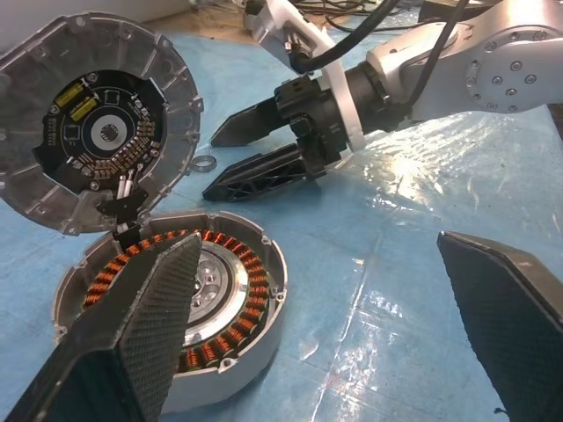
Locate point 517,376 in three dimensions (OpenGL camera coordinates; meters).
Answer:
(0.047, -0.033, -0.069)

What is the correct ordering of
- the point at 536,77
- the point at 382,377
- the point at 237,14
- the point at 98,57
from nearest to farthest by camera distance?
1. the point at 98,57
2. the point at 382,377
3. the point at 536,77
4. the point at 237,14

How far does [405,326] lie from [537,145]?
24.7cm

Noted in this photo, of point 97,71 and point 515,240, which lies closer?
point 97,71

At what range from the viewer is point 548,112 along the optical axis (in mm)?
364

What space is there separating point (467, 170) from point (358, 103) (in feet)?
0.388

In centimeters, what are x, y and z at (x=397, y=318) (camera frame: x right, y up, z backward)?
(5.7, -5.3, -17.1)

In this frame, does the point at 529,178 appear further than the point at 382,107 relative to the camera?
Yes

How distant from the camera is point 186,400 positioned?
12.2 centimetres

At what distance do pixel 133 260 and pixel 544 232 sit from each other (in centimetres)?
24.5

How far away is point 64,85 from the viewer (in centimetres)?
11.8

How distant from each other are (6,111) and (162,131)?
5.7 centimetres

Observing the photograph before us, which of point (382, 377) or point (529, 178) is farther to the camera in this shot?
point (529, 178)

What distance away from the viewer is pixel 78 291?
0.476 ft

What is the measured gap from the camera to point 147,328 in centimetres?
6.9

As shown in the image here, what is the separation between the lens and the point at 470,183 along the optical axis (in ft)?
0.852

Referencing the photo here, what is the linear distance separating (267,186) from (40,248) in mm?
141

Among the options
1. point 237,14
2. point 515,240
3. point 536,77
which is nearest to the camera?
point 536,77

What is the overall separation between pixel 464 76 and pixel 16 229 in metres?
0.284

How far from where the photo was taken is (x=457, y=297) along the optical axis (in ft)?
0.304

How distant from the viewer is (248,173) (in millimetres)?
230

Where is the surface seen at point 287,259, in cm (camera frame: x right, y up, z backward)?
(0.3, -2.8, -20.1)

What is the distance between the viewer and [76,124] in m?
0.129
